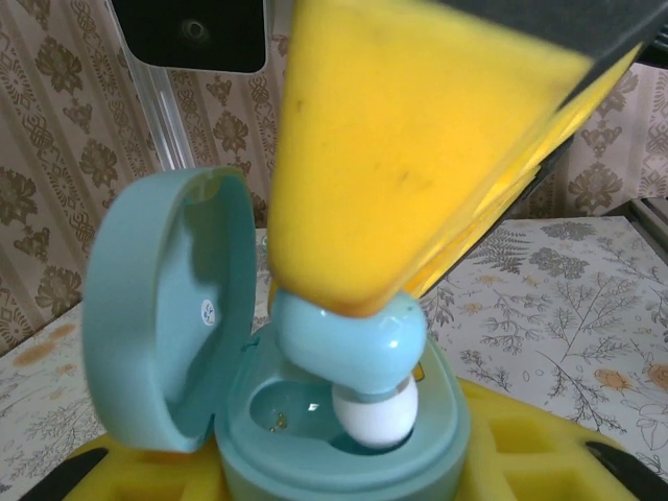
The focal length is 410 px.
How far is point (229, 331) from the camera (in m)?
0.084
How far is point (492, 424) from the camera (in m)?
0.065
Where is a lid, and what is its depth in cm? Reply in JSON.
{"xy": [170, 294], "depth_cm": 6.2}
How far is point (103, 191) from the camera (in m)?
0.614
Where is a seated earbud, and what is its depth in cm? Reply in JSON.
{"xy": [367, 357], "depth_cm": 5.0}
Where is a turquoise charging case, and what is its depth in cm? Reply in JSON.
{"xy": [180, 373], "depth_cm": 6.1}
